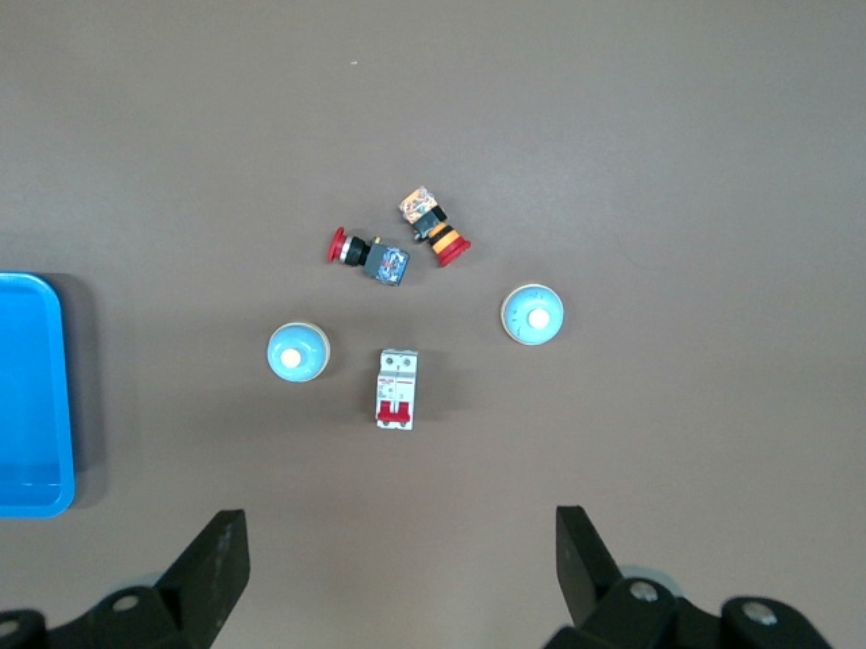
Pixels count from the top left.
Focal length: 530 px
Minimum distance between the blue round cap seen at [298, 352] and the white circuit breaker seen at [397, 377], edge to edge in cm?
~5.6 cm.
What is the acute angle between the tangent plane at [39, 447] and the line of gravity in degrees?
~89 deg.
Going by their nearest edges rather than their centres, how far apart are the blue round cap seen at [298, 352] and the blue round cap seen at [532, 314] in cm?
~17.8 cm.
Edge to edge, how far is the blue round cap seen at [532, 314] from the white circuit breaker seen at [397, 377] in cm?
~9.1 cm.
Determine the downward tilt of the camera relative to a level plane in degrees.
~81 deg.
